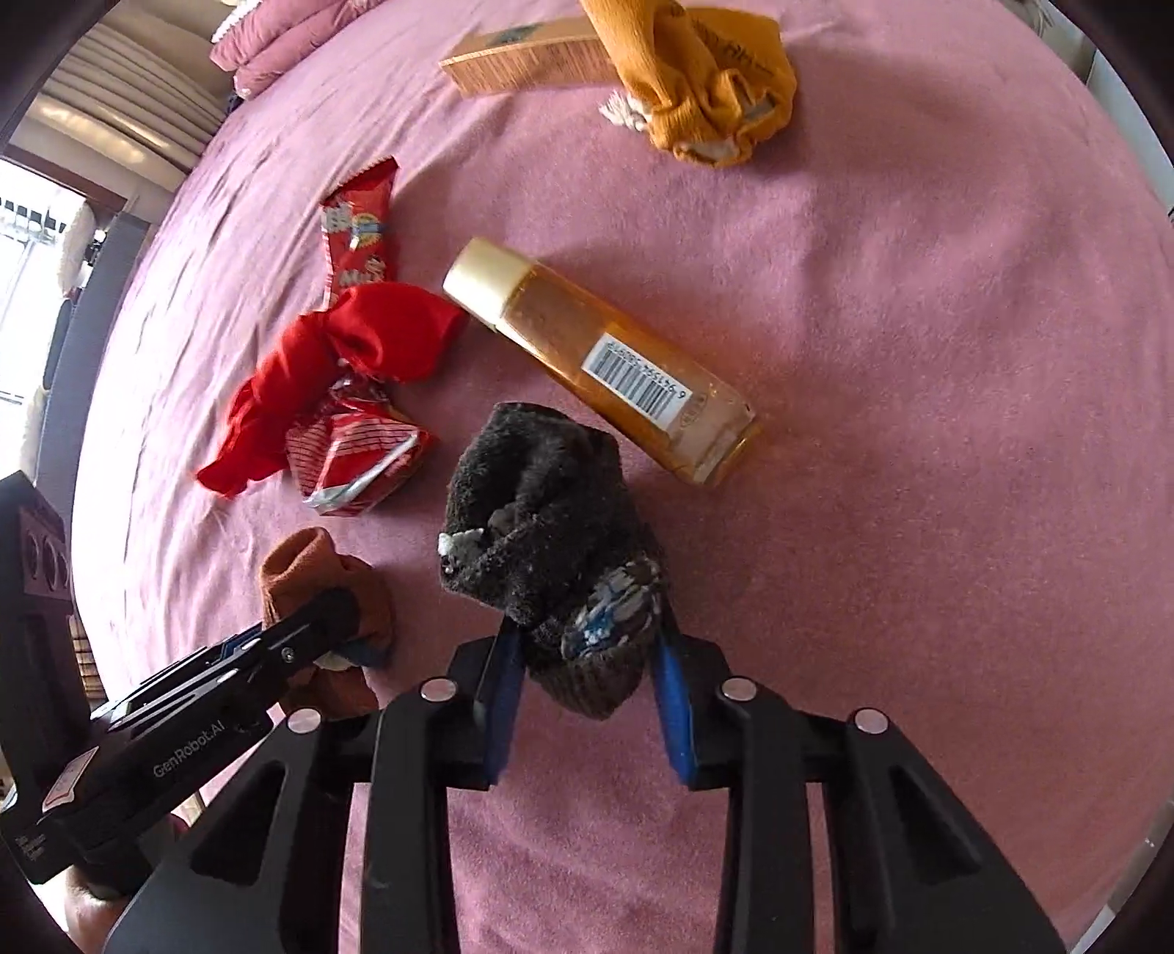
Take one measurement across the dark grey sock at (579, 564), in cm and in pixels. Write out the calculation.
Actual span ≈ 6.4 cm
Edge pixels: (467, 450), (653, 639)
Span in the image = √((653 - 467)² + (639 - 450)²) = 265 px
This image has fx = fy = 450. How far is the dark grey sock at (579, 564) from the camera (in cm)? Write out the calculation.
Depth = focal length · actual span / span in the image = 450 · 6.4 / 265 = 10.9 cm
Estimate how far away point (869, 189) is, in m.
0.121
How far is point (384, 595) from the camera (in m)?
0.170
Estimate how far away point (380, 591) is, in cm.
16.9
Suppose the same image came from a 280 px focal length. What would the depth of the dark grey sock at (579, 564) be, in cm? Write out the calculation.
Depth = focal length · actual span / span in the image = 280 · 6.4 / 265 = 6.8 cm
